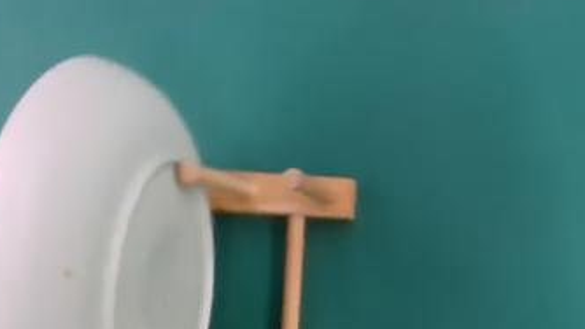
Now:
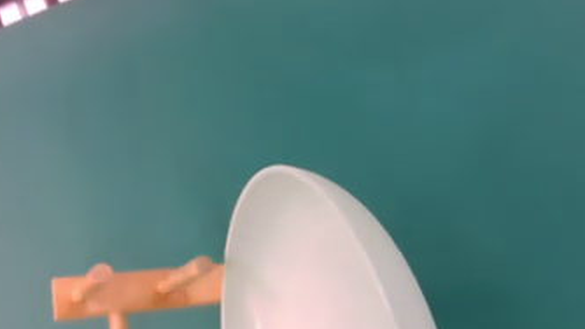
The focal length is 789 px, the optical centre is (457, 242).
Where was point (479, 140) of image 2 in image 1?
[317, 51]
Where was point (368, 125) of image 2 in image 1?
[196, 8]
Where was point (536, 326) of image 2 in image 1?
[336, 271]
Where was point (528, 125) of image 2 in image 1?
[375, 45]
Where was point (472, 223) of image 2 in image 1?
[289, 142]
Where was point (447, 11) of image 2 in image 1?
out of view
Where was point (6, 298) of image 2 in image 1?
out of view
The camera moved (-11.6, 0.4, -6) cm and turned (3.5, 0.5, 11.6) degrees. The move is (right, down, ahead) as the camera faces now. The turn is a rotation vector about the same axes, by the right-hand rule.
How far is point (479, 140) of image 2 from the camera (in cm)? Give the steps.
Same point in image 1: (317, 51)
Lens distortion: small
Corrected for the turn = (317, 51) rotated by (-3.5, -0.5, -11.6) degrees = (281, 133)
Shift in x = 281 - 479 = -198 px
Pixels from centre = 281 - 457 = -176 px
Depth = (focal length × move right - pixels from centre × move ahead) / shift = (789 × (-11.6) - (-176) × (-6)) / (-198) = (-9152.4 - 1056) / (-198) = -10208.4 / (-198) = 51.6 cm
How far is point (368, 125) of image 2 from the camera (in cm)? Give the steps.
Same point in image 1: (196, 8)
Lens distortion: small
Corrected for the turn = (196, 8) rotated by (-3.5, -0.5, -11.6) degrees = (156, 116)
Shift in x = 156 - 368 = -212 px
Pixels from centre = 156 - 457 = -301 px
Depth = (focal length × move right - pixels from centre × move ahead) / shift = (789 × (-11.6) - (-301) × (-6)) / (-212) = (-9152.4 - 1806) / (-212) = -10958.4 / (-212) = 51.7 cm
